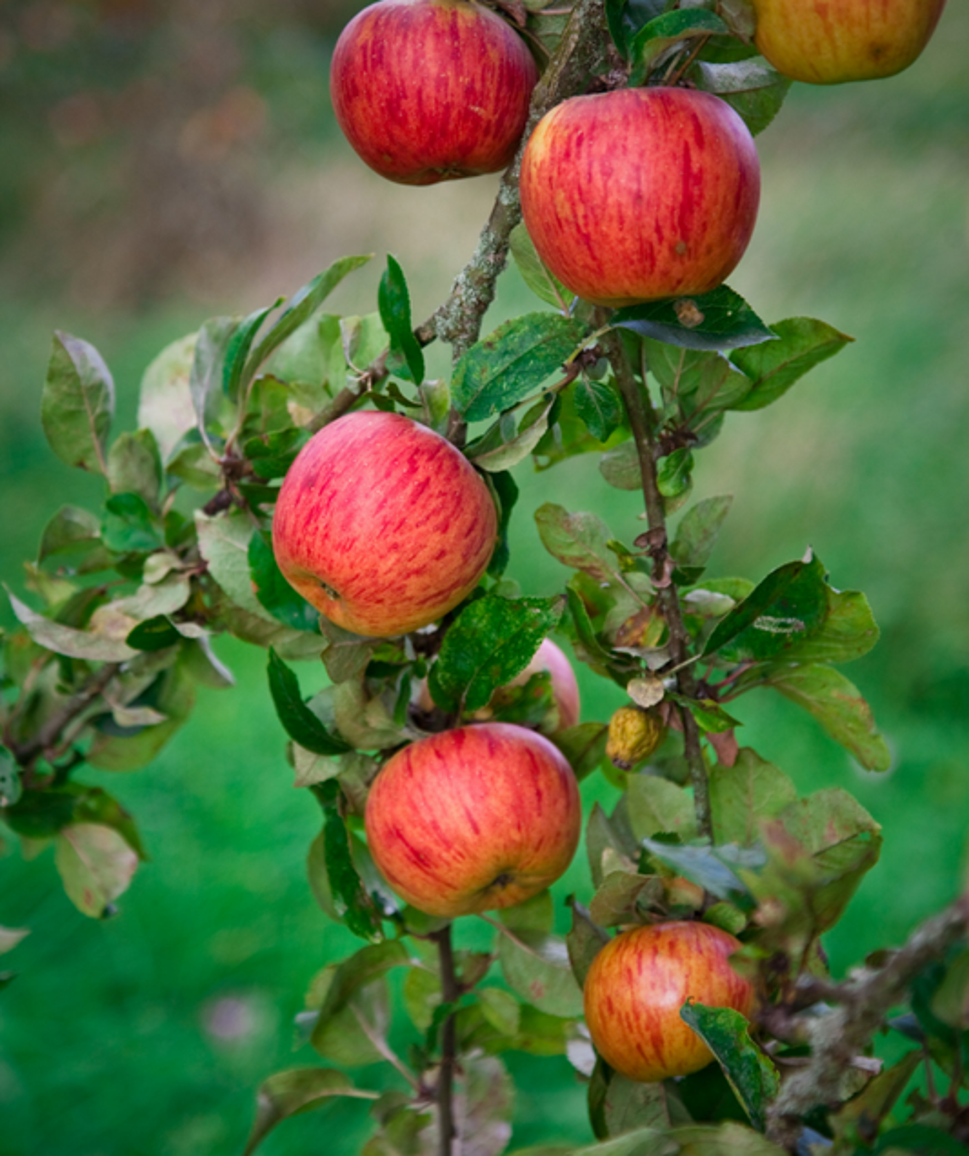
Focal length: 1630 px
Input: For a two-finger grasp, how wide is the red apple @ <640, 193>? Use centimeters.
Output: 7.4 centimeters
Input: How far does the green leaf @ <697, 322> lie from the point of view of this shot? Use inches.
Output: 21.0 inches
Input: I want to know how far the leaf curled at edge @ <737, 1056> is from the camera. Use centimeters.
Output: 49.9 centimeters
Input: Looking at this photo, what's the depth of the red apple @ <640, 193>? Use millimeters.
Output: 503 millimeters
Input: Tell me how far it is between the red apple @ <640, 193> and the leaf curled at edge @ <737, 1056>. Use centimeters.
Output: 26.6 centimeters
